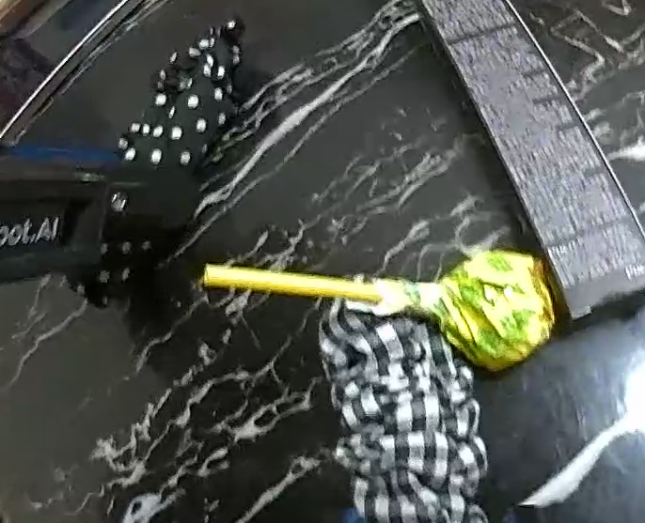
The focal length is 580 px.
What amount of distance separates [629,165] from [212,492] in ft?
0.483

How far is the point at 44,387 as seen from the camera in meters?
0.184

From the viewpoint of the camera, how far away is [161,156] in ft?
0.565

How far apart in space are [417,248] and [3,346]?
160 millimetres

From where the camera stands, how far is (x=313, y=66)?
0.192 metres

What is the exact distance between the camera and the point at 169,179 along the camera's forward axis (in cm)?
16.7

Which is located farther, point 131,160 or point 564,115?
point 131,160

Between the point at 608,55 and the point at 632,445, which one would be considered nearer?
the point at 632,445

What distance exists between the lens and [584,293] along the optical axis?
11.8cm

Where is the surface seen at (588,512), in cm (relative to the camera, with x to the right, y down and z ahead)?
(6.2, 5.8, 11.6)

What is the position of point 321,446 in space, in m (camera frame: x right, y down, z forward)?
(-0.001, 0.047, 0.144)

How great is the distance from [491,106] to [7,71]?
0.835 feet

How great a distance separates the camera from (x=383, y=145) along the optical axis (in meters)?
0.170

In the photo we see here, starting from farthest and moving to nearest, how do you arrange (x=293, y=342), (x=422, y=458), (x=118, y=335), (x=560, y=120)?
(x=118, y=335)
(x=293, y=342)
(x=560, y=120)
(x=422, y=458)

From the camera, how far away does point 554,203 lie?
12.8 cm

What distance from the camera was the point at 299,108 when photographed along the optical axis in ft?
0.611

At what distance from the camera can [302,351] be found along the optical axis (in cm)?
15.5

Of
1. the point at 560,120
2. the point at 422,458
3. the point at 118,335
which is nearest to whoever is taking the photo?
the point at 422,458

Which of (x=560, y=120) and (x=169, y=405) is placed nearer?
(x=560, y=120)

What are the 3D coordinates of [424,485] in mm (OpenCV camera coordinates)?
(21, 46, 112)

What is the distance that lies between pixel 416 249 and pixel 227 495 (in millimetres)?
85

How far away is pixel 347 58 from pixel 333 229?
0.210 feet
